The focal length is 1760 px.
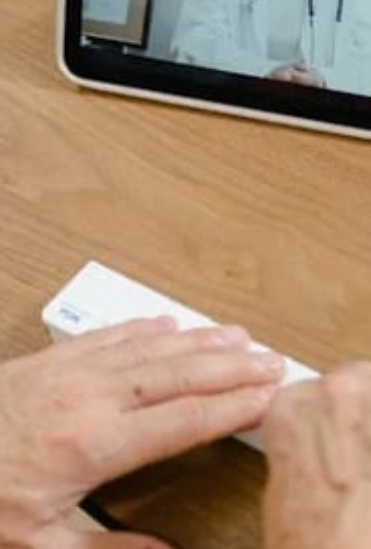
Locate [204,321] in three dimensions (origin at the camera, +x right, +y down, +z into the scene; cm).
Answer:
(1, 3, 107)

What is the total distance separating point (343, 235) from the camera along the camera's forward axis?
1.12 m

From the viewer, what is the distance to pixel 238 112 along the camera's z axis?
3.90 ft

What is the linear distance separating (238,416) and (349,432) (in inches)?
2.7

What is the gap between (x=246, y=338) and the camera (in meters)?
1.04

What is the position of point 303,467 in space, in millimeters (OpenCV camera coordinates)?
(63, 103, 950)

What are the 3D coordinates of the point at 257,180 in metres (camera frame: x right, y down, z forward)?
(0.05, -0.06, 1.16)

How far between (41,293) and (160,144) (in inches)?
5.7

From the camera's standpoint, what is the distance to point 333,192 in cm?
115

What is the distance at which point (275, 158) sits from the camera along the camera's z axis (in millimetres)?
1170

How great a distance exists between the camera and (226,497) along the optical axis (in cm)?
101

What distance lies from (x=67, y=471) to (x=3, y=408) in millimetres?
55

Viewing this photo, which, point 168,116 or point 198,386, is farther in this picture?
point 168,116

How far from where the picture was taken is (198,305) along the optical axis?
110 centimetres

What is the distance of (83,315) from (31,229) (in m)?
0.10

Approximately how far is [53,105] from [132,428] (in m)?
0.32

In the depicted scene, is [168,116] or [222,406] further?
[168,116]

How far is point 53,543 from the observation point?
1.01 meters

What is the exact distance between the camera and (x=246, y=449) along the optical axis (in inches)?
40.3

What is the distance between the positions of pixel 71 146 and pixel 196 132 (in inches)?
3.4
